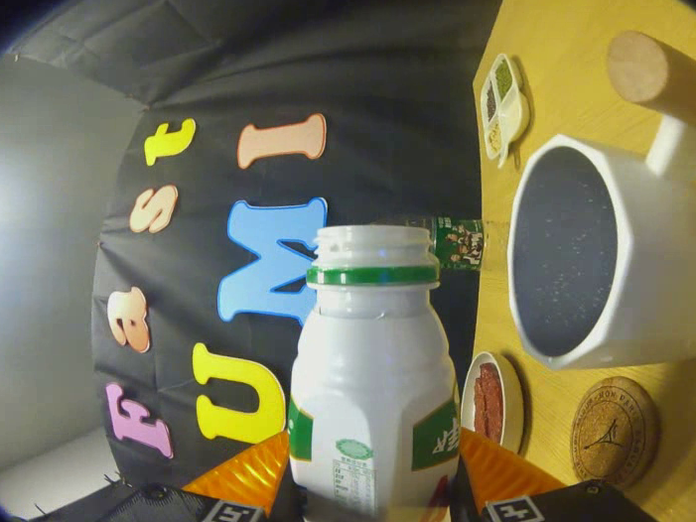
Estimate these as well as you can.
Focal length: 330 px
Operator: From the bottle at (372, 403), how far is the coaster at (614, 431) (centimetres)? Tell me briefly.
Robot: Looks like 13.9 cm.
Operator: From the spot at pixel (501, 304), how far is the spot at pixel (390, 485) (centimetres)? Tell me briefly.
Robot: Looks like 38.0 cm.
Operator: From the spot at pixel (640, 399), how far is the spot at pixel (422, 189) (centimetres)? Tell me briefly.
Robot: Looks like 73.5 cm.
